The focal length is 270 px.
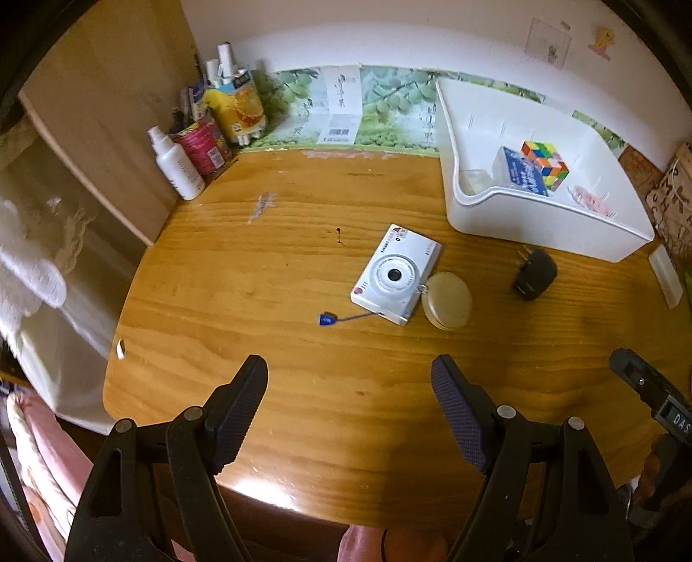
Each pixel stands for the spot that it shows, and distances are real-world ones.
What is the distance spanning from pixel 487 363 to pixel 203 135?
447mm

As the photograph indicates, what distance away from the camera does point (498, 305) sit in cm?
23.4

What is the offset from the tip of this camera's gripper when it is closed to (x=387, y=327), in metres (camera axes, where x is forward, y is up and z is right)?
(0.108, 0.000, 0.037)

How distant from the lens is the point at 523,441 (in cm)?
5.6

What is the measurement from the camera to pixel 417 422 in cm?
20.1

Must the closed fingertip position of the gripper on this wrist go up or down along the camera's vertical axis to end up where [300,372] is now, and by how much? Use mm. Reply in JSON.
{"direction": "down", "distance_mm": 40}

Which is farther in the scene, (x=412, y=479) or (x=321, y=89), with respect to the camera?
(x=321, y=89)

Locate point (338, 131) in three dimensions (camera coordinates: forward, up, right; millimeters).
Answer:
(365, 246, -12)

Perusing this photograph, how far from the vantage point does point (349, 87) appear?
13.26 inches

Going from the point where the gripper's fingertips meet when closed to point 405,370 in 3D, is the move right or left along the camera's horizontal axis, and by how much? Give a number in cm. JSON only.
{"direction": "right", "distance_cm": 5.2}

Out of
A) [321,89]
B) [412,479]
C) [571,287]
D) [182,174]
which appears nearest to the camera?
[412,479]

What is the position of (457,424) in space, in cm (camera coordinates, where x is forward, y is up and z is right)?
(8.1, -4.9, 4.0)

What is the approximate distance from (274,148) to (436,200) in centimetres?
25.6

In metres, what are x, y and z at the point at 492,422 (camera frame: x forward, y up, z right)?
(0.068, -0.042, 0.046)

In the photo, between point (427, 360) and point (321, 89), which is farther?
point (321, 89)

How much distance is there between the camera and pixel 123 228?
0.926 ft

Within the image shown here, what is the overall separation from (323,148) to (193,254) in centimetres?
23.4

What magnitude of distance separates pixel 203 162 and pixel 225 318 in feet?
0.821

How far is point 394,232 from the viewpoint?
25.4 cm

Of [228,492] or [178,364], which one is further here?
[178,364]

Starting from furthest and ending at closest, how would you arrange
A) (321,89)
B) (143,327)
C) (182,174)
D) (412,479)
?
(321,89) → (182,174) → (143,327) → (412,479)

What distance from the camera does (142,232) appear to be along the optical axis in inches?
11.41

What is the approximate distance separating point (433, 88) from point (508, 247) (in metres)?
0.269

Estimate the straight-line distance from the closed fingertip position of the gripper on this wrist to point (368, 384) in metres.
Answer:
0.103

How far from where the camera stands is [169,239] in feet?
1.033

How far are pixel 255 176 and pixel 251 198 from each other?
45 mm

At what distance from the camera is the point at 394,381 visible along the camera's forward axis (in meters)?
0.218
